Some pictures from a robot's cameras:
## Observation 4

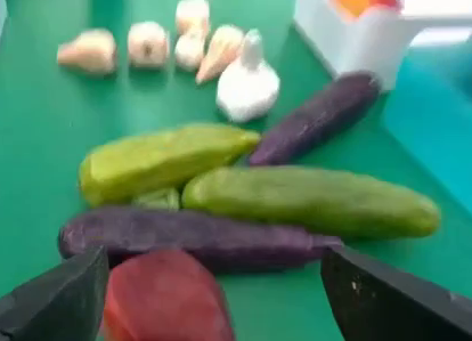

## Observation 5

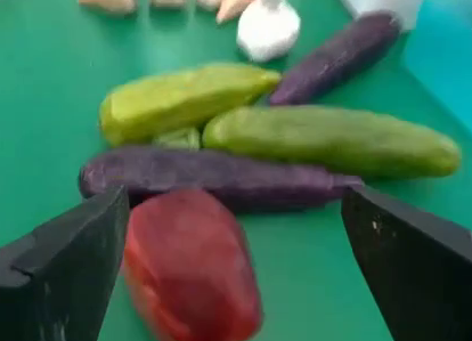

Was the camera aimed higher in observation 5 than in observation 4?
no
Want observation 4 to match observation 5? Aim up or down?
down
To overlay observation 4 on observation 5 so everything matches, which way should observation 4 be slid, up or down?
up
